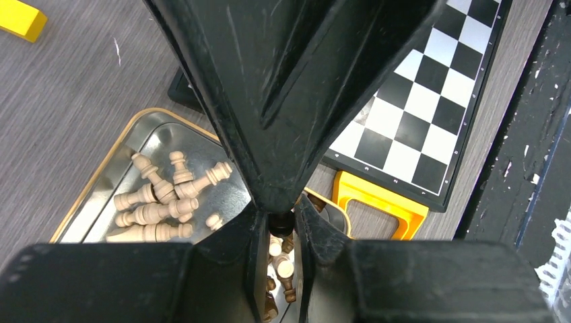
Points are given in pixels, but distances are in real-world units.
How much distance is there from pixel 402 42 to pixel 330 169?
21.6 cm

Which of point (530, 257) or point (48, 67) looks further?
point (530, 257)

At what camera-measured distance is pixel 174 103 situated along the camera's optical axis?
0.263 m

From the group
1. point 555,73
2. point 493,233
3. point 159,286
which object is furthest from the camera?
point 555,73

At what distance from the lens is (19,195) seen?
237mm

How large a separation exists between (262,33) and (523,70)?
39.6 cm

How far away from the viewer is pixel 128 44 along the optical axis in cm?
25.9

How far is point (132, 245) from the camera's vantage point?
1.35 inches

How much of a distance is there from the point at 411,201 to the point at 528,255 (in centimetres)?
15.8

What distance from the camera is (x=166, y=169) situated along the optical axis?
254 millimetres

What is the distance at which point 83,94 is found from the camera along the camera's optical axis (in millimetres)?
250

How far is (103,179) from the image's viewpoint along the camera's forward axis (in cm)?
21.0

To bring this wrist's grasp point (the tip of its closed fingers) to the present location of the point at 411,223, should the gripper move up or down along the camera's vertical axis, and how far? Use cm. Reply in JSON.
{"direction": "down", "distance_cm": 4.1}

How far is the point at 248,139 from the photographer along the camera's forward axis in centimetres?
8.1

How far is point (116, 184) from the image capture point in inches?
9.63

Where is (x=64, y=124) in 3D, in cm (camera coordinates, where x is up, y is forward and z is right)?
(3.2, 24.6, -18.9)

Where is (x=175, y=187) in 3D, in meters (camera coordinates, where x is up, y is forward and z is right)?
(-0.021, 0.240, -0.091)

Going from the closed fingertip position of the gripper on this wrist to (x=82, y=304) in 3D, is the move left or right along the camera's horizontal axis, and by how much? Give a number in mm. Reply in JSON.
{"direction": "left", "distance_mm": 18}

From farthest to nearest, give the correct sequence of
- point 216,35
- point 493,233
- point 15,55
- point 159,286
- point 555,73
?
point 555,73, point 493,233, point 15,55, point 216,35, point 159,286

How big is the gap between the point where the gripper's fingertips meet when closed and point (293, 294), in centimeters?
13.3

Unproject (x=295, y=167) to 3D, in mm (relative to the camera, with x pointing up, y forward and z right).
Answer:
(-2, 93, 3)

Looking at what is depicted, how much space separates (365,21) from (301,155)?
0.041 m

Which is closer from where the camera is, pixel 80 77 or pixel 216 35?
pixel 216 35

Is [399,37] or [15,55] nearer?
[399,37]

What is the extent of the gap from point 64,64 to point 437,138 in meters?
0.350

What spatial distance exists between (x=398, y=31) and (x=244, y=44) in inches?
1.52

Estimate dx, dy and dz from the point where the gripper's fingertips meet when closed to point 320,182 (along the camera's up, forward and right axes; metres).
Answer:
(-0.002, 0.132, 0.037)
